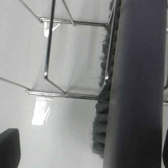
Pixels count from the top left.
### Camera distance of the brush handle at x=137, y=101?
11.4 centimetres

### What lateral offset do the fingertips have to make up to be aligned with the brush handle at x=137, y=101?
right 2.5 centimetres

